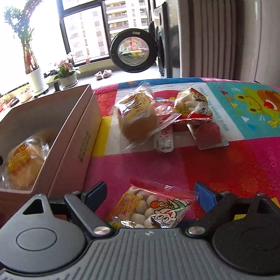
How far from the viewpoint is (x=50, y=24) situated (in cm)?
175.9

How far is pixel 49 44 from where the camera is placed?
1.980m

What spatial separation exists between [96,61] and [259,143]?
8.560 ft

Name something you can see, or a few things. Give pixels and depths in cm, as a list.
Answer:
- colourful cartoon play mat (255, 163): 16.2 cm
- red-and-white snack bag (193, 106): 20.0 cm
- red sachet (210, 134): 19.3 cm
- bread packet (24, 163): 17.1 cm
- wrapped bun (136, 114): 20.0 cm

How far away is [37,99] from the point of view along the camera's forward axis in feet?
0.815

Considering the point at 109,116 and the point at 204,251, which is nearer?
the point at 204,251

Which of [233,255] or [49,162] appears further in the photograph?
[49,162]

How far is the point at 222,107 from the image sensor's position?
0.851ft

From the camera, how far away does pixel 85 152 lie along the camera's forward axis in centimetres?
19.3

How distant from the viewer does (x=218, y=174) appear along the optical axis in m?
0.163

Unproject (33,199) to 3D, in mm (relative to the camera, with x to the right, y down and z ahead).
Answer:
(-62, 33, 73)

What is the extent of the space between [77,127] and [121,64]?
159.7cm

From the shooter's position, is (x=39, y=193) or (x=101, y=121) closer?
(x=39, y=193)

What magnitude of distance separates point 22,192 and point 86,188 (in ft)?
0.281

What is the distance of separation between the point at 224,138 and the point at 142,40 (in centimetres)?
157.5

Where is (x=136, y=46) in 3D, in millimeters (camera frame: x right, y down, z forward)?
(-48, -979, 1474)

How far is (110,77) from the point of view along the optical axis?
2021 mm

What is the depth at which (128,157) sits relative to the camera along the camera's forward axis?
0.202m
